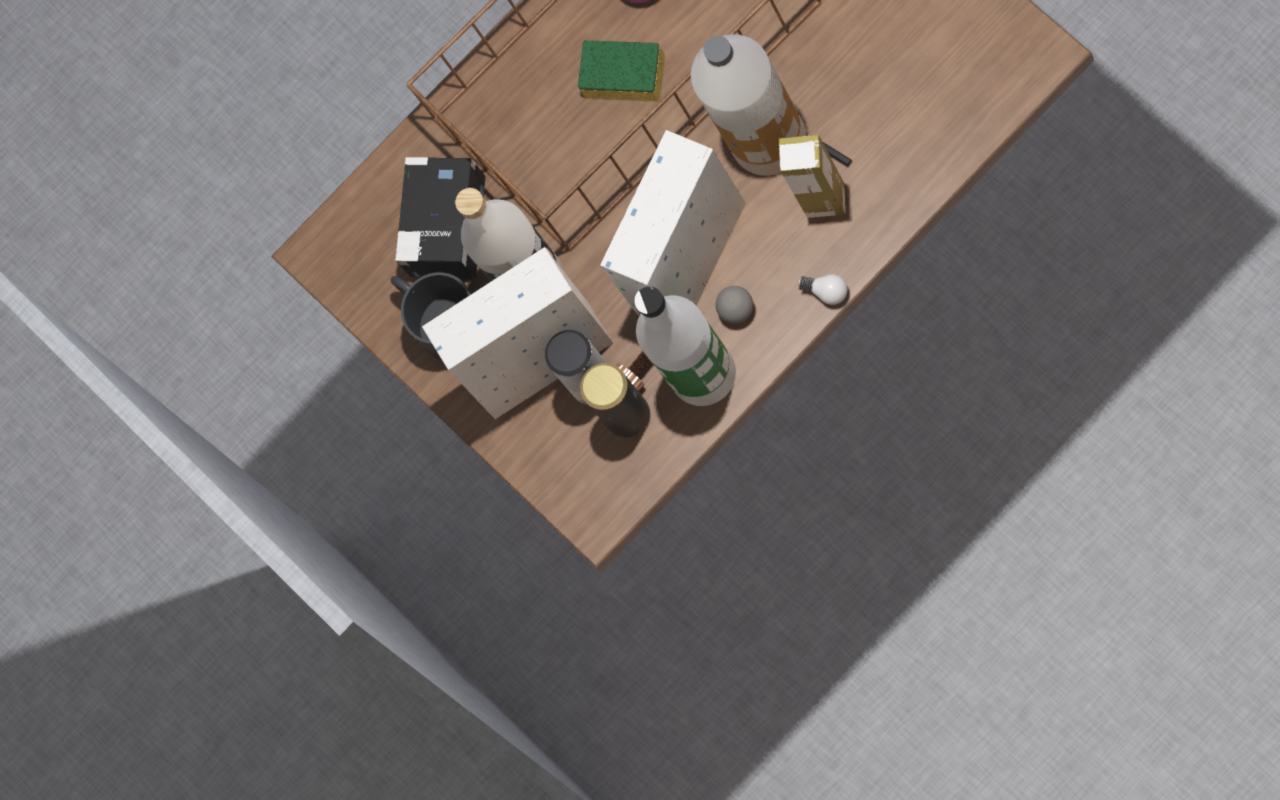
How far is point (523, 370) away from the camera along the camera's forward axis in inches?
191.97

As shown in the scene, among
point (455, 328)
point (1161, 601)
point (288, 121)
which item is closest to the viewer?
point (455, 328)

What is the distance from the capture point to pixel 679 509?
5.76 meters

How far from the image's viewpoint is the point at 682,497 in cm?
576.8

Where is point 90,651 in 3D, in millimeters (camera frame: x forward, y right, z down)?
(5884, -741, 339)

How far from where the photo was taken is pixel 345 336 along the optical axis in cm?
592.4

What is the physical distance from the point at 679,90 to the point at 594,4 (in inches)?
5.93

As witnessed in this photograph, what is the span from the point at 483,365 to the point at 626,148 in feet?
1.19

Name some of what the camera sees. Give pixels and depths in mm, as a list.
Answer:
- bottle (683, 347): 4722 mm
- sponge (621, 70): 4995 mm

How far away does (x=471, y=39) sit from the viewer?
5998 mm

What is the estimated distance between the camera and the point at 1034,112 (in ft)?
16.15

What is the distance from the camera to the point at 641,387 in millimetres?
4917

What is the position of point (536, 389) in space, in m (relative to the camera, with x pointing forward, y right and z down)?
(4.948, -0.117, -0.012)

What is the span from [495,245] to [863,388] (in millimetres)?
1084

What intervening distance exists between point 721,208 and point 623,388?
247 millimetres

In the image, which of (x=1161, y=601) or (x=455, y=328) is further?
(x=1161, y=601)

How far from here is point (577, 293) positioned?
4840 millimetres

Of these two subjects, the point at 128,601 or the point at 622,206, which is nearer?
the point at 622,206
